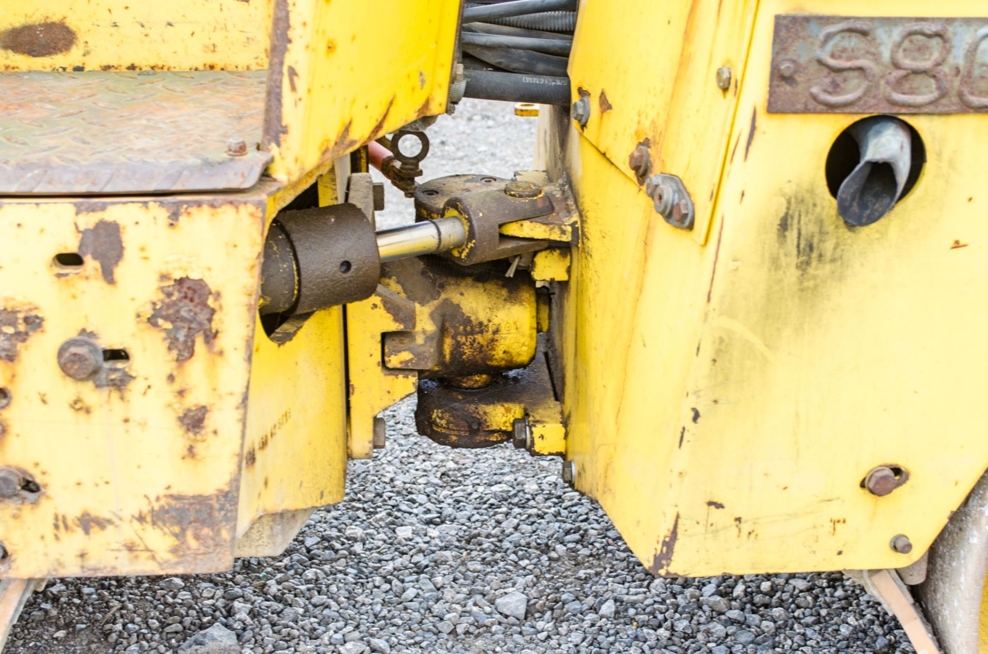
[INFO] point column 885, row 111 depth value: 2.31 meters.
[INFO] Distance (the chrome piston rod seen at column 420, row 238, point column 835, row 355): 0.86 meters.
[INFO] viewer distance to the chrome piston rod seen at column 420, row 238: 2.95 meters.
